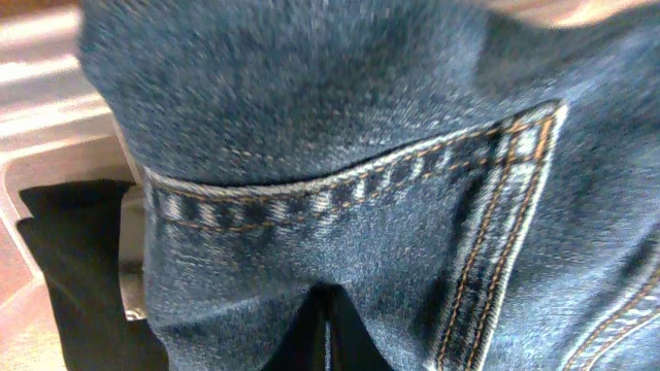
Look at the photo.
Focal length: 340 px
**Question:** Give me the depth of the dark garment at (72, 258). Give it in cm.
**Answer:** 14.4 cm

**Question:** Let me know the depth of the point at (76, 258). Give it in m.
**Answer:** 0.144 m

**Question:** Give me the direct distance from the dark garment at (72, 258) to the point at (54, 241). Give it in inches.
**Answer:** 0.4 in

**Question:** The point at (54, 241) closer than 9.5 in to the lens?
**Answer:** Yes

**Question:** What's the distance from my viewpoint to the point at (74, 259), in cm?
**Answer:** 14.4 cm

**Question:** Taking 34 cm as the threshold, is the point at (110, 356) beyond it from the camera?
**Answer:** No

